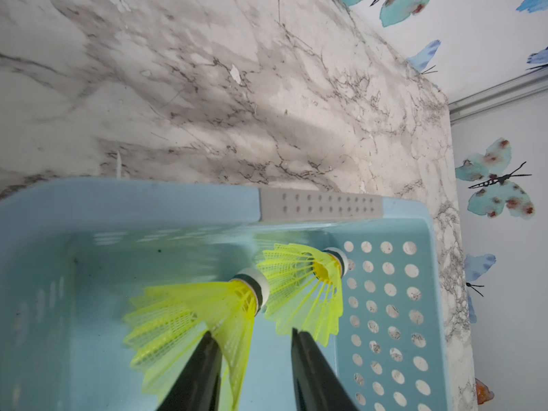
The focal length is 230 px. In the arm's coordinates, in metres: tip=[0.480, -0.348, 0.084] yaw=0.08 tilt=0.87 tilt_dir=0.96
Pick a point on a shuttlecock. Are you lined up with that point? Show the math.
Shuttlecock: at (303, 271)
Where the gripper would land if lowered straight down: (237, 331)
Offset right in the picture ≈ 0.079 m
Offset up in the picture ≈ 0.019 m
Picture right, in the arm's axes = (cos(yaw), sin(yaw)) = (cos(0.08), sin(0.08)) = (0.997, 0.080)
Picture up, in the arm's axes = (-sin(yaw), cos(yaw)) = (-0.080, 0.997)
Move = offset right × picture right + offset up × picture up = 0.079 × (0.997, 0.080) + 0.019 × (-0.080, 0.997) = (0.077, 0.025) m
New position = tip + move = (0.480, -0.348) + (0.077, 0.025) = (0.557, -0.323) m
Distance to move = √(0.077² + 0.025²) = 0.081 m
Lined up (within 0.02 m)? 0.081 ≥ 0.02, so no
